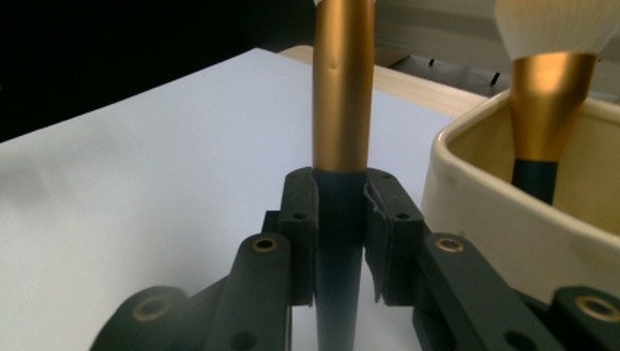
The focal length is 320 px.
Camera distance of the spot at (477, 253)? ~6.7cm
The spot at (563, 19) closer than 6cm to the lens? (Y/N) N
Of the two, the spot at (218, 323) and the spot at (278, 85), which is closest to the camera? the spot at (218, 323)
Can you estimate how far the spot at (56, 53) is from the spot at (369, 306)? ~90.1cm
Out of the spot at (369, 306) and the spot at (566, 70), which is closer in? the spot at (566, 70)
